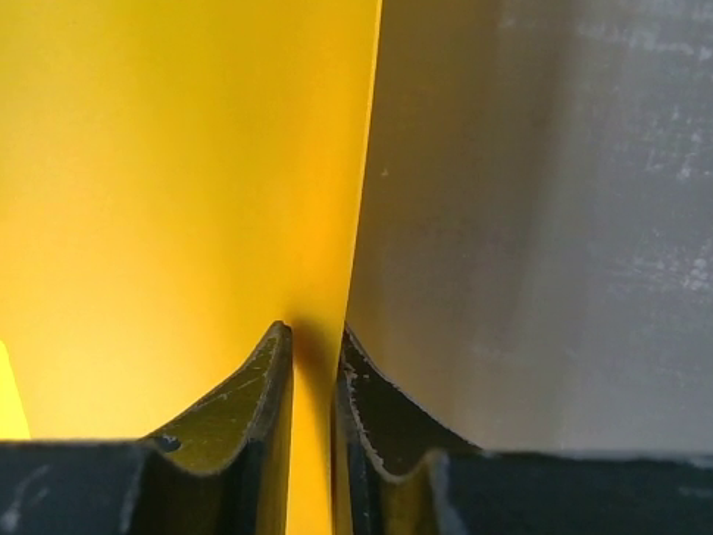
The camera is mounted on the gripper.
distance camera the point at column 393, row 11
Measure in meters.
approximately 0.130 meters
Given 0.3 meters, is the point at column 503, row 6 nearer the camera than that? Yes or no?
yes
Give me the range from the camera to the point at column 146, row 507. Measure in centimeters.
approximately 3.3 centimeters
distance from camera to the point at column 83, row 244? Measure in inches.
approximately 7.5 inches
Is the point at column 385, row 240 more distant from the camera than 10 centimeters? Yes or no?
yes
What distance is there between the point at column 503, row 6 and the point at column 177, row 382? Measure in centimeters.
approximately 15.3 centimeters
